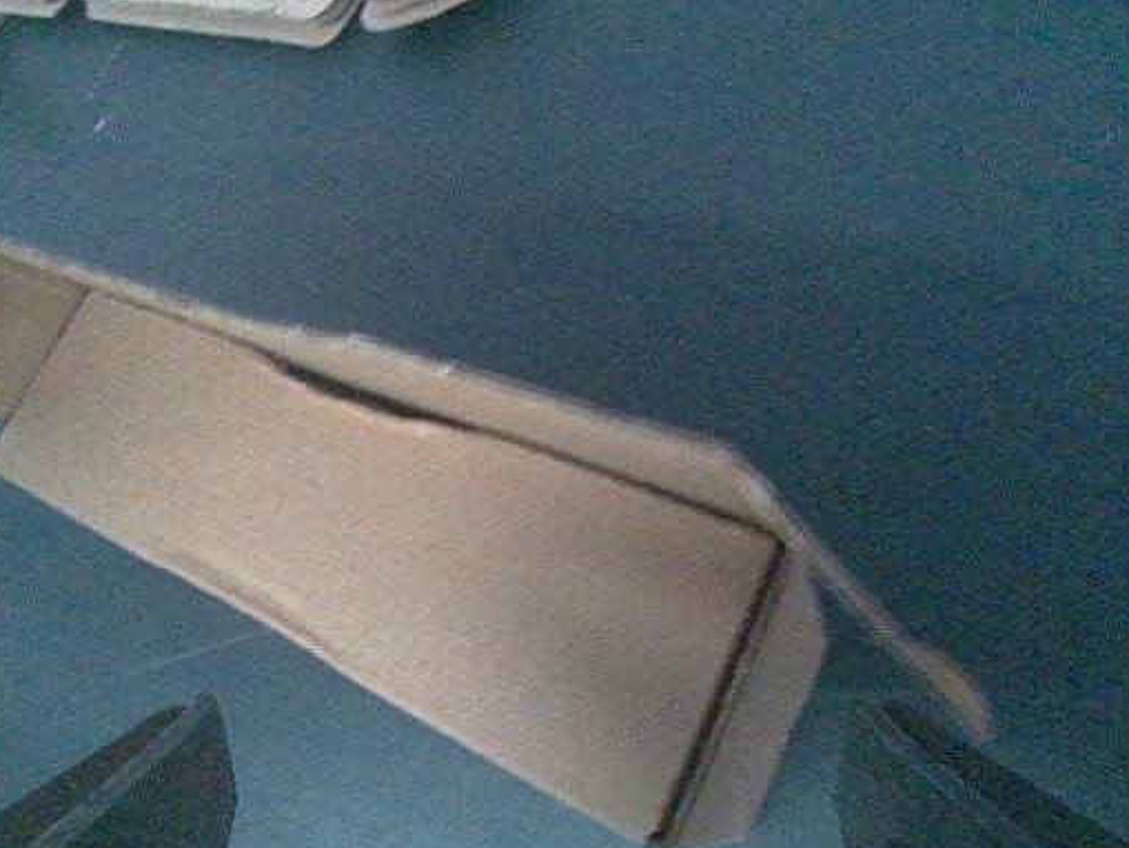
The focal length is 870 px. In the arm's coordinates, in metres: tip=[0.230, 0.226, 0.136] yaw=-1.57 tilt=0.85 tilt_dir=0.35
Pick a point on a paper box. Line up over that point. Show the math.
Paper box: at (571, 582)
Where the gripper would land: (624, 747)
Error right in the picture ≈ -0.008 m
Error up in the picture ≈ 0.025 m
Picture right, in the arm's axes = (cos(yaw), sin(yaw)) = (cos(-1.57), sin(-1.57)) = (0.001, -1.000)
Picture up, in the arm's axes = (-sin(yaw), cos(yaw)) = (1.000, 0.001)
Move = error right × picture right + error up × picture up = -0.008 × (0.001, -1.000) + 0.025 × (1.000, 0.001) = (0.025, 0.008) m
Goal = tip + move = (0.230, 0.226) + (0.025, 0.008) = (0.255, 0.234) m
Length of the move = √(0.025² + 0.008²) = 0.026 m
Lined up already (within 0.02 m)? 0.026 ≥ 0.02, so no
